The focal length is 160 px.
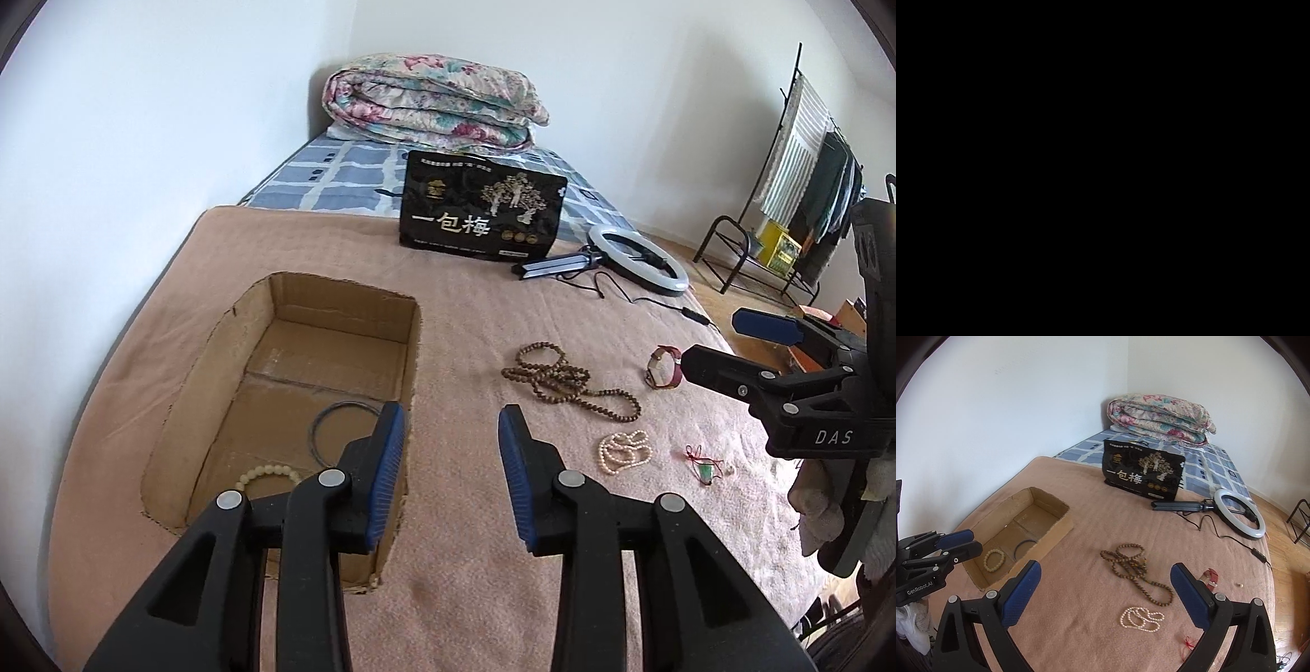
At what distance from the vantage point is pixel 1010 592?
0.224 ft

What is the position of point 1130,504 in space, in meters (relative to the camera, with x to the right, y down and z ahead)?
(0.074, -0.031, 0.444)

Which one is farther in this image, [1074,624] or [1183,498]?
[1183,498]

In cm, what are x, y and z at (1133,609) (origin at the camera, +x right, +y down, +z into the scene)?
(5.1, 16.5, 24.3)

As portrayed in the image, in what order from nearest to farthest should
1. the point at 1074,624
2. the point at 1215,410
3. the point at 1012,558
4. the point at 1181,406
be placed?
the point at 1074,624
the point at 1012,558
the point at 1181,406
the point at 1215,410

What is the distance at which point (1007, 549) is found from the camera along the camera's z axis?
31.6 cm

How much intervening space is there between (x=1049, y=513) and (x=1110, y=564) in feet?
0.684

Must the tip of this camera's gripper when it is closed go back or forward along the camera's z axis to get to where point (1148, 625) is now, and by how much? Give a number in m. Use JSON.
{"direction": "forward", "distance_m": 0.089}

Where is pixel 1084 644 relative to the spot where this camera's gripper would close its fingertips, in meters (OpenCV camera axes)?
(-0.032, 0.174, 0.067)

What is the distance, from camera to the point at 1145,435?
0.964m

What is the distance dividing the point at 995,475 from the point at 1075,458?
363mm

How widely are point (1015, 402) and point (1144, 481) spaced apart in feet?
1.797

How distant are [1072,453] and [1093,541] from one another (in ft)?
1.740

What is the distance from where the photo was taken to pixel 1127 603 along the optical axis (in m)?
0.252

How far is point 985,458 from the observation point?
0.409 metres

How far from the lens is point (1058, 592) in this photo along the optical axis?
0.263 metres

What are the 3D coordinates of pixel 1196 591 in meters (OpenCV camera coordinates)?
(0.051, 0.042, 0.071)

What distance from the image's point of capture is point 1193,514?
16.48 inches

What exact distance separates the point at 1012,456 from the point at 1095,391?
27.24 inches

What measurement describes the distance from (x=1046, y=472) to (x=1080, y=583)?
440 millimetres

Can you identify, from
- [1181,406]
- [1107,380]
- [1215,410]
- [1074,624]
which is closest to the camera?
[1074,624]

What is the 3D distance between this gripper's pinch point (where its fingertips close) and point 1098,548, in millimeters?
210

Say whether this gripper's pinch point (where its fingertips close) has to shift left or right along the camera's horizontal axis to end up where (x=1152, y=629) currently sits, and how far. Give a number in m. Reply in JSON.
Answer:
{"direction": "right", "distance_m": 0.082}

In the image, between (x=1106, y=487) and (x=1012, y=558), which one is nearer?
(x=1012, y=558)

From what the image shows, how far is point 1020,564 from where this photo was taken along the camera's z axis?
0.243 meters

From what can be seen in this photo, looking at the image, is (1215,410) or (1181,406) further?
(1215,410)

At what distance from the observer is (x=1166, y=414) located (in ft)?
2.644
